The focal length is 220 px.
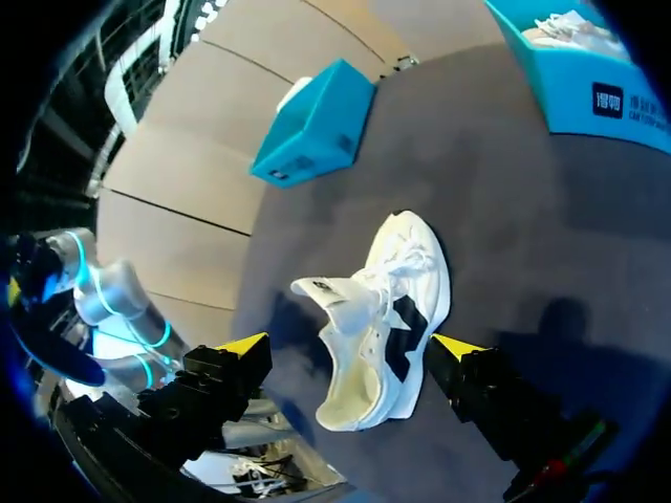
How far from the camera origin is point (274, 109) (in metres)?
1.48

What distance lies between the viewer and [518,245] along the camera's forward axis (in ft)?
0.67

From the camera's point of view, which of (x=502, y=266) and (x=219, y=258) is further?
(x=219, y=258)

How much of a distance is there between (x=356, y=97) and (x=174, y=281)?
1.80m

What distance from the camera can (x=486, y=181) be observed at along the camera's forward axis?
0.812ft

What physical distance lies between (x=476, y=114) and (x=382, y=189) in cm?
22.7

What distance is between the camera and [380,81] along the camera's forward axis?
1.618ft

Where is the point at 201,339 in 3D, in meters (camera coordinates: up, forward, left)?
(-0.707, 1.509, 1.289)

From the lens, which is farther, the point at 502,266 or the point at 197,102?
the point at 197,102

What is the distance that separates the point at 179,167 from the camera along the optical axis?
45.21 inches

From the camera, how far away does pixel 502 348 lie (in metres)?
0.19

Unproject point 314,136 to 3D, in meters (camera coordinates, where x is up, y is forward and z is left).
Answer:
(0.244, 0.393, 0.073)

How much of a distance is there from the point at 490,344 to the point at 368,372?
0.15 meters

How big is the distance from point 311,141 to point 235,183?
4.546 ft

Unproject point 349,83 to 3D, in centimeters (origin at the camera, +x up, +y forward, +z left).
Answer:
(44.3, 43.3, 0.1)

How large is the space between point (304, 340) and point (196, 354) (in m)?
0.40

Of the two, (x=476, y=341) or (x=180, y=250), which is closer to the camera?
(x=476, y=341)

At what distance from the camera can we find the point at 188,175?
1.21 m

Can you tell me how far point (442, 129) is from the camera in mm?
315

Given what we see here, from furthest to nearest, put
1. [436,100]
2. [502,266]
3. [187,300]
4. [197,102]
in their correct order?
[187,300] > [197,102] > [436,100] > [502,266]

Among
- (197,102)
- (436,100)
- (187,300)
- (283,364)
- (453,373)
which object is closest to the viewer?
(453,373)

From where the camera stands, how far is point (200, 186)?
1.29m

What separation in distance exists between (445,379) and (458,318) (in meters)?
0.18
